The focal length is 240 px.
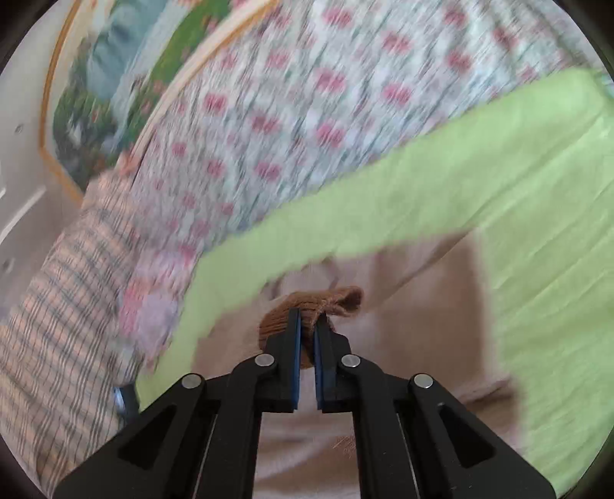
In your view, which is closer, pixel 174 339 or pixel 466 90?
pixel 466 90

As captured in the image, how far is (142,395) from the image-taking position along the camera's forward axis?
0.437m

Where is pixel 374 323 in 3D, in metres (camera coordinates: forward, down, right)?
(0.246, 0.077, 0.078)

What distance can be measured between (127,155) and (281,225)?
814mm

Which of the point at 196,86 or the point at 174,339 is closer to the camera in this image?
the point at 196,86

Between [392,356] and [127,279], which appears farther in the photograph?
[127,279]

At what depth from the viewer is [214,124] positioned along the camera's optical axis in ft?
1.277

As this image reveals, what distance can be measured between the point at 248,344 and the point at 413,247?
0.882 feet

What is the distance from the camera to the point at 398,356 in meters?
0.195

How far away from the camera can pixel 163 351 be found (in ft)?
1.750

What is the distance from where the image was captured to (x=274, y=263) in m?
0.437

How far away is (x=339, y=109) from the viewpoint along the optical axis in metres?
0.348

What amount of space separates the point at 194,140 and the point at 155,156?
0.169m

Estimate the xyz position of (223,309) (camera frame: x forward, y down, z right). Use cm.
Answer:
(45.8, 11.7, -16.8)

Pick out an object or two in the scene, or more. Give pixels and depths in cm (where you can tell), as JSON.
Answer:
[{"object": "beige sweater", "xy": [422, 307], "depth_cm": 20.8}, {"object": "brown ribbed cuff", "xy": [338, 301]}]

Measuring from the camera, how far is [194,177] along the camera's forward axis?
47.8 centimetres

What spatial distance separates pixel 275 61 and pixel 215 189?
30.2cm

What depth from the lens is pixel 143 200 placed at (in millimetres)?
582
